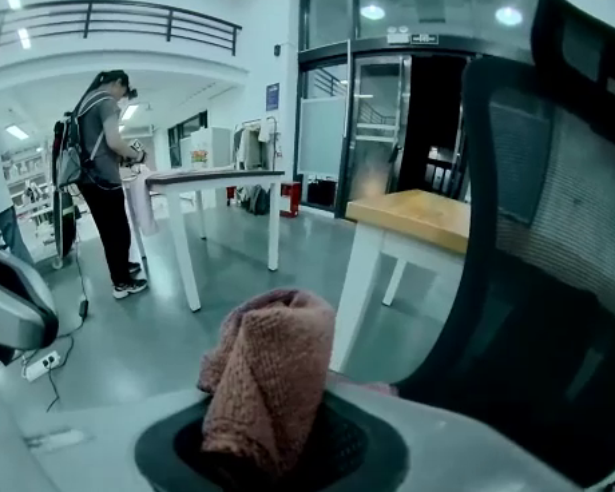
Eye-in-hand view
viewer distance to the spot at (214,296) - 119.7 cm
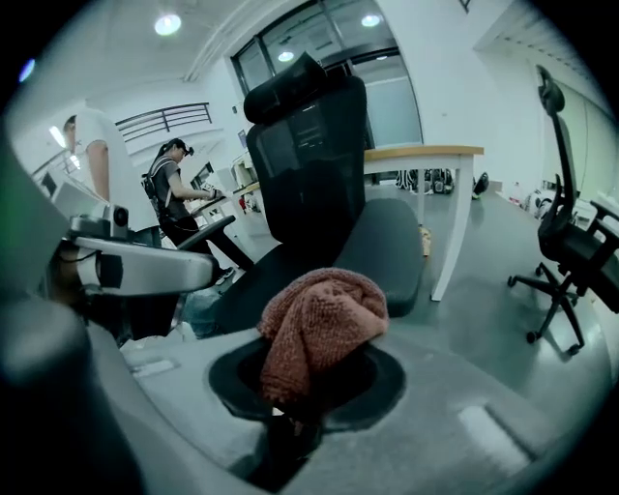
viewer distance to the spot at (297,321) - 7.6 cm
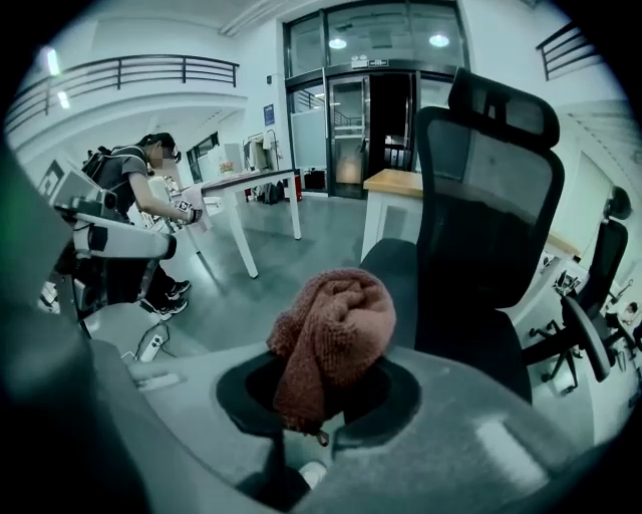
viewer distance to the cloth @ (336,336) - 6.9 cm
